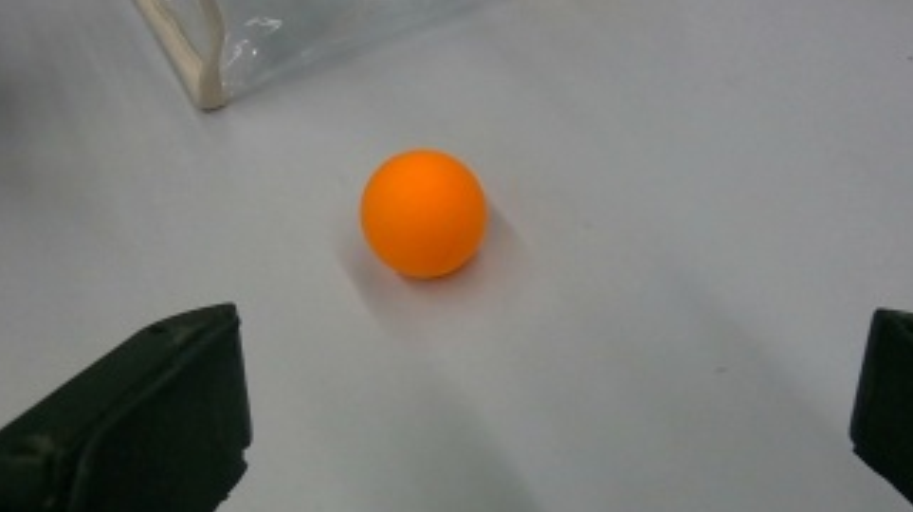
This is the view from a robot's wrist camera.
Operator: How wide is the ball from the gripper's point of view? In centimeters, please.
Robot: ~3.9 cm
